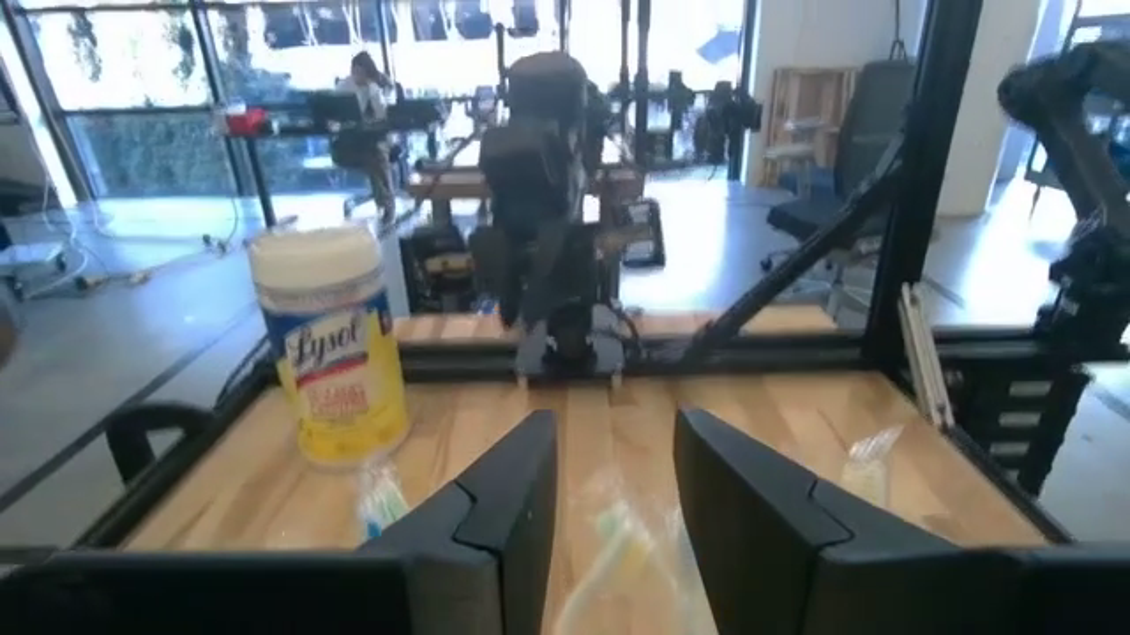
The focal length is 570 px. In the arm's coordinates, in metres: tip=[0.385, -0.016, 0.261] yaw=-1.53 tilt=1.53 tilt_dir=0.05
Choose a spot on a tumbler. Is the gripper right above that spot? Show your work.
Tumbler: pixel (618, 530)
Spot straight below the gripper: below the picture
Error right in the picture ≈ 0.019 m
Error up in the picture ≈ 0.266 m
Picture right, in the arm's axes = (cos(yaw), sin(yaw)) = (cos(-1.53), sin(-1.53)) = (0.041, -0.999)
Picture up, in the arm's axes = (-sin(yaw), cos(yaw)) = (0.999, 0.041)
Move = error right × picture right + error up × picture up = 0.019 × (0.041, -0.999) + 0.266 × (0.999, 0.041) = (0.267, -0.008) m
Goal = tip + move = (0.385, -0.016) + (0.267, -0.008) = (0.652, -0.024) m
Length of the move = √(0.267² + (-0.008)²) = 0.267 m
Lined up (within 0.02 m)? 0.267 ≥ 0.02, so no
